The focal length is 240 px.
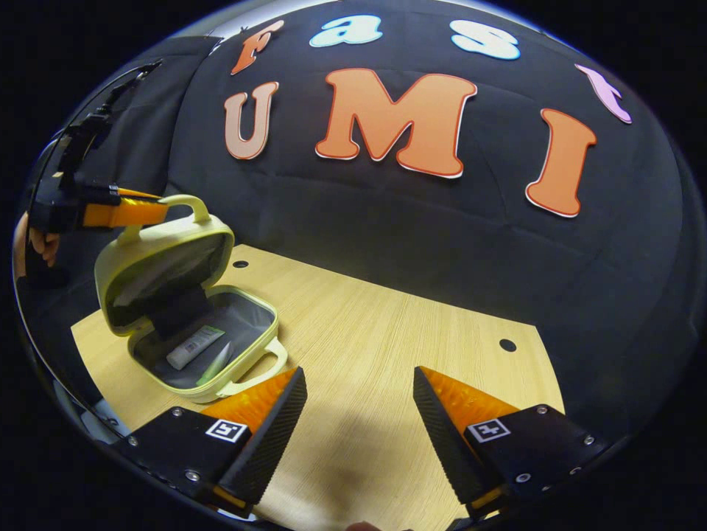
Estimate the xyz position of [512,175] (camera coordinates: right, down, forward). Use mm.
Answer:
(344, -233, 417)

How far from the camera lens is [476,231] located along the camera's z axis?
0.516 meters

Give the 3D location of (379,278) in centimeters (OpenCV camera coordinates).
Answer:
(7.6, 4.1, 69.7)

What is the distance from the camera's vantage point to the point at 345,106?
474mm

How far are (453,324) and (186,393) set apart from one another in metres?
0.591

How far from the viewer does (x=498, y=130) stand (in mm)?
377

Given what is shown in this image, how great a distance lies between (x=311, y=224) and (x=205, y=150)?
545mm

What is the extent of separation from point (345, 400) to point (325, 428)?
6.9 cm

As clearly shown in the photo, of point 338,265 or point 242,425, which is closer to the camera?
point 242,425

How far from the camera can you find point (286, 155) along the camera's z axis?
0.603 metres

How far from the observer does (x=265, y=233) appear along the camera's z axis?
788 millimetres

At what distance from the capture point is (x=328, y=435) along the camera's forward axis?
268 millimetres

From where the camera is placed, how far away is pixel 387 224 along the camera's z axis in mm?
601

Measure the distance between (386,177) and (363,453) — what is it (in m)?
0.616

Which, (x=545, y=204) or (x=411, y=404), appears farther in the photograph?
(x=545, y=204)

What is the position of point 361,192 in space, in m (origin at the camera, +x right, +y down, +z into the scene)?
(0.020, -0.209, 0.584)

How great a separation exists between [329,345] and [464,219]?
0.435 m

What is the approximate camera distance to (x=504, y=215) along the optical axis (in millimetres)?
469

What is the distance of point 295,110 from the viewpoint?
523 mm

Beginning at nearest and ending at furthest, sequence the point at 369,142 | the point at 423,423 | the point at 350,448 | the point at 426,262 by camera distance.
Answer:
1. the point at 350,448
2. the point at 423,423
3. the point at 369,142
4. the point at 426,262

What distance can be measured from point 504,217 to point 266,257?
742 millimetres

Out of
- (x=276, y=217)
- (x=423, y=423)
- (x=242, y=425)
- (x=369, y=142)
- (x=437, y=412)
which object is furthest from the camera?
(x=276, y=217)

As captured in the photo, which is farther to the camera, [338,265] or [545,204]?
[338,265]
